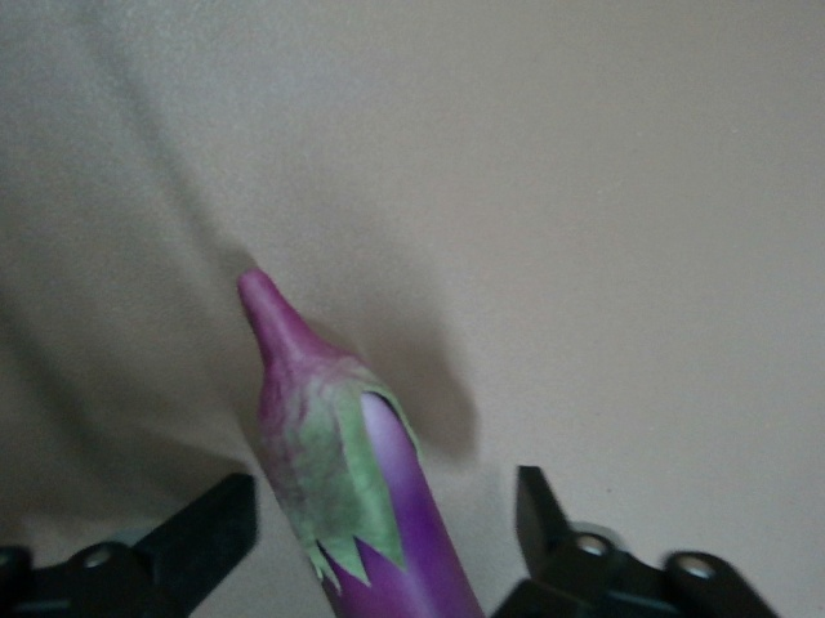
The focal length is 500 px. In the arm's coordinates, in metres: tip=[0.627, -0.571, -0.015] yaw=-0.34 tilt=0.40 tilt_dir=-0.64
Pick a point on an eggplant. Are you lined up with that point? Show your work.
Eggplant: at (387, 515)
Spot straight below the gripper: (385, 503)
Gap right in the image ≈ -0.012 m
Gap up in the image ≈ 0.023 m, after correcting for the viewing angle (in raw pixels, the point is below the landing spot)
Image right, in the arm's axes = (cos(yaw), sin(yaw)) = (cos(-0.34), sin(-0.34)) = (0.943, -0.333)
Image up, in the arm's axes = (-sin(yaw), cos(yaw)) = (0.333, 0.943)
Move = gap right · image right + gap up · image up = -0.012 · (0.943, -0.333) + 0.023 · (0.333, 0.943) = (-0.004, 0.026) m
Target = tip + move = (0.627, -0.571) + (-0.004, 0.026) = (0.623, -0.545) m
Distance to move = √((-0.004)² + 0.026²) = 0.026 m
Lined up (within 0.02 m)? 0.026 ≥ 0.02, so no
